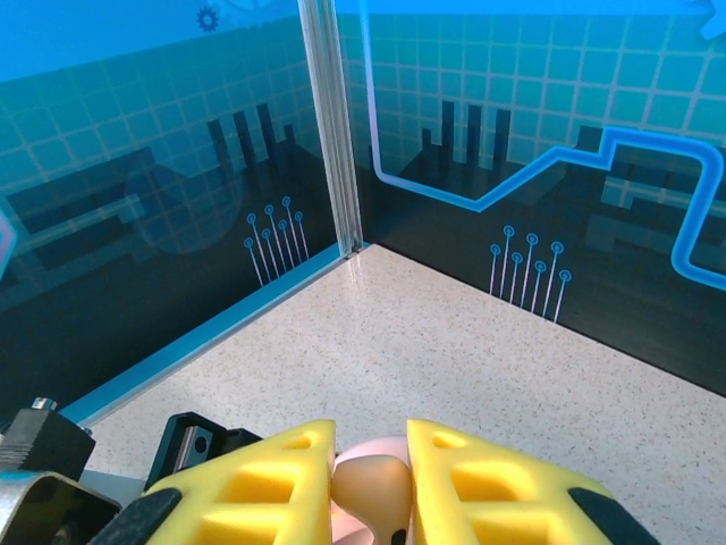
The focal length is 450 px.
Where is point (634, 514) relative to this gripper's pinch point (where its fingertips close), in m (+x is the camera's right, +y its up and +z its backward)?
(0.268, -0.203, -0.346)

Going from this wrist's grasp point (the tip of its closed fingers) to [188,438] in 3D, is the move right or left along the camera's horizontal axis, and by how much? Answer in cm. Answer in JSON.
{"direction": "left", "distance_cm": 6.7}

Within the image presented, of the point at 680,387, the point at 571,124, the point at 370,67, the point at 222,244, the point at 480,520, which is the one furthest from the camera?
the point at 222,244

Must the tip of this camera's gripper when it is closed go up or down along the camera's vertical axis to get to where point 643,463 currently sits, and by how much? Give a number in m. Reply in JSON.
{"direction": "down", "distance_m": 0.169}

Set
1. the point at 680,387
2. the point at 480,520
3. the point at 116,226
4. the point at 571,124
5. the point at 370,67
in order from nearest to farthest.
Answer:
1. the point at 480,520
2. the point at 571,124
3. the point at 680,387
4. the point at 116,226
5. the point at 370,67

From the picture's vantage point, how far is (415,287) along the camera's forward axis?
762mm

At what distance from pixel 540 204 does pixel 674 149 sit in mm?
166

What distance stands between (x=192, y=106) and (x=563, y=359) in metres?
0.621

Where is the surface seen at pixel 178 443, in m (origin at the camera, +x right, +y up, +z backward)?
(-0.069, -0.062, -0.165)

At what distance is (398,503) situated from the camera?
0.086 meters

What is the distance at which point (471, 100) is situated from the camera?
23.23 inches

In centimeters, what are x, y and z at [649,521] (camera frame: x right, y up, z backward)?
(28.1, -24.1, -43.3)

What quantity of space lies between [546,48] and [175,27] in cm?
45.5

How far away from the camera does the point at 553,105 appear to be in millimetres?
517

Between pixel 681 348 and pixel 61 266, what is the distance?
0.793m

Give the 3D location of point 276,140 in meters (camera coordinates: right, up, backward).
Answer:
(-0.145, 0.224, -0.728)

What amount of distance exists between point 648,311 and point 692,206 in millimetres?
149

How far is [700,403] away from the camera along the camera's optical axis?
530mm

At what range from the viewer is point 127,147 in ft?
1.888

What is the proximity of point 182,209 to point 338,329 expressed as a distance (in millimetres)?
297

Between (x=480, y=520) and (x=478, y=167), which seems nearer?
(x=480, y=520)

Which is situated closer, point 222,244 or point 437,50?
point 437,50

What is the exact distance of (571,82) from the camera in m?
0.491

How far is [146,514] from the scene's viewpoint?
0.190 ft

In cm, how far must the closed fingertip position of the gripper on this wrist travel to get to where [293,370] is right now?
56.4

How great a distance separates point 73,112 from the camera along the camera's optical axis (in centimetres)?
52.0
